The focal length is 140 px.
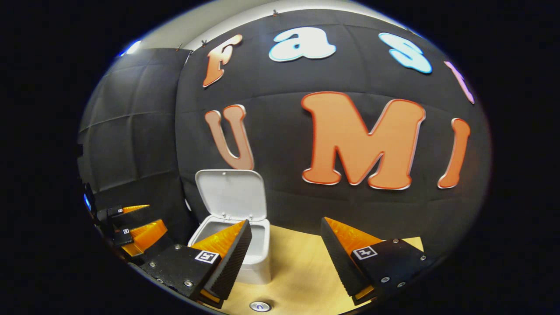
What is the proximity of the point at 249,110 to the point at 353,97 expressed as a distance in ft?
1.086

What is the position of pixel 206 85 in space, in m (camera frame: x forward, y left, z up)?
(0.495, 0.340, 0.400)

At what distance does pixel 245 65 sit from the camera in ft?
1.322

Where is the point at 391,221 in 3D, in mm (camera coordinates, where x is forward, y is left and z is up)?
(361, -423, -259)

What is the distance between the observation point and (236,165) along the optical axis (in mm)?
550

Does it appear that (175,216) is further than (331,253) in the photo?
Yes

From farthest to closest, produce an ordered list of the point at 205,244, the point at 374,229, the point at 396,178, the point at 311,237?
the point at 311,237
the point at 374,229
the point at 396,178
the point at 205,244

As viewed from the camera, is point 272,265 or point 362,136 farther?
point 272,265

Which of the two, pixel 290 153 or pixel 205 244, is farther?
pixel 290 153

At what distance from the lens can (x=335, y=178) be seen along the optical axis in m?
0.397

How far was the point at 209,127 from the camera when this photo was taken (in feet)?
1.815

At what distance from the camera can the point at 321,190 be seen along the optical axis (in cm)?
43.3

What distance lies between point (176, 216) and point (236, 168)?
2.023 ft

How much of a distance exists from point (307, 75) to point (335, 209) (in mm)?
496

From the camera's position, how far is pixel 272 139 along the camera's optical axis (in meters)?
0.441

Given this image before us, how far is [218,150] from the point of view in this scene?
22.56 inches

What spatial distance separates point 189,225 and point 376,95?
1240 millimetres

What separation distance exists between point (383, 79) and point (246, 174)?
0.483 meters

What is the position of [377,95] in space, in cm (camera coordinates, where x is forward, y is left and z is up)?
(27.6, -26.7, 20.5)

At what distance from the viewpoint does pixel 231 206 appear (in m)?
0.353

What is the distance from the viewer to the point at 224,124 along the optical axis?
511 millimetres

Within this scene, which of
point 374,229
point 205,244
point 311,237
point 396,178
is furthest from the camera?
point 311,237

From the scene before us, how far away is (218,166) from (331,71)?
2.007 feet
